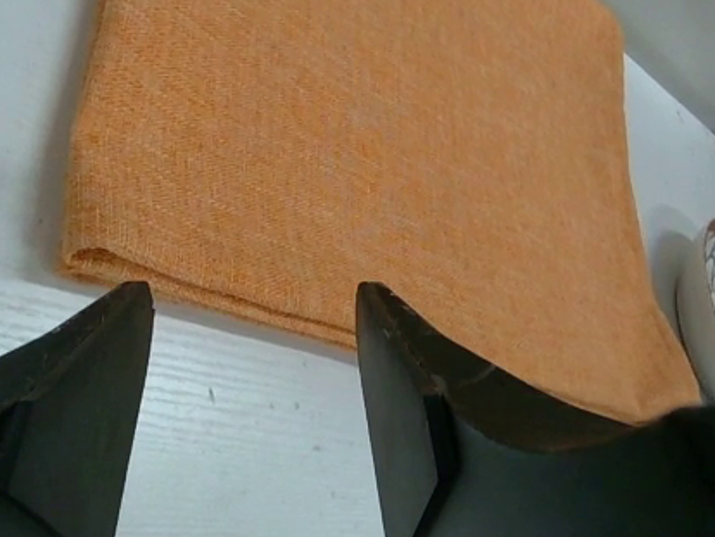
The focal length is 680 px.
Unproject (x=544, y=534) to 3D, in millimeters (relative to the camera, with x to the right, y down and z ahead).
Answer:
(15, 22, 59)

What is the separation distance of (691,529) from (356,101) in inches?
13.26

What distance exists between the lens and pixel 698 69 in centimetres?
76.3

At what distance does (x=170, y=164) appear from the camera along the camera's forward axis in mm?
258

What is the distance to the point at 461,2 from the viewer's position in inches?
18.44

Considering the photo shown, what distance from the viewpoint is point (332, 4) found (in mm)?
367

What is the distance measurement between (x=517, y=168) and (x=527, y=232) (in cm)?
4.6

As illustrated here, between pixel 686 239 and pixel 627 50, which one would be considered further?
pixel 627 50

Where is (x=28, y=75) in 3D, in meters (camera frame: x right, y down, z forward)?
(-0.124, -0.073, 0.240)

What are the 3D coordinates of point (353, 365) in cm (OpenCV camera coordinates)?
(-0.3, 4.5, 32.1)

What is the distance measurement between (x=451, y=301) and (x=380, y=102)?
11.6 cm

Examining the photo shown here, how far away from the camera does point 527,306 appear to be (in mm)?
413

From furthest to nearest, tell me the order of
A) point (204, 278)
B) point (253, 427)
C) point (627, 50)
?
point (627, 50)
point (253, 427)
point (204, 278)

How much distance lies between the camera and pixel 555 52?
1.796 ft

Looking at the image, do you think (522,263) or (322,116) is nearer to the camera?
(322,116)

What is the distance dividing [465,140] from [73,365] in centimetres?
36.0

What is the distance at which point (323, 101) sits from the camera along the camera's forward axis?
341mm

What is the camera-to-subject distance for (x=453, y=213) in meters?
0.394

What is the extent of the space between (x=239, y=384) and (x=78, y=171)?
106mm

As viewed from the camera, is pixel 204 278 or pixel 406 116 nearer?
pixel 204 278

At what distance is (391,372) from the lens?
0.365 feet

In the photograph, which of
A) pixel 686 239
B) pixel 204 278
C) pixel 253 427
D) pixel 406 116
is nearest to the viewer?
pixel 204 278

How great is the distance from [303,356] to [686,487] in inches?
10.44
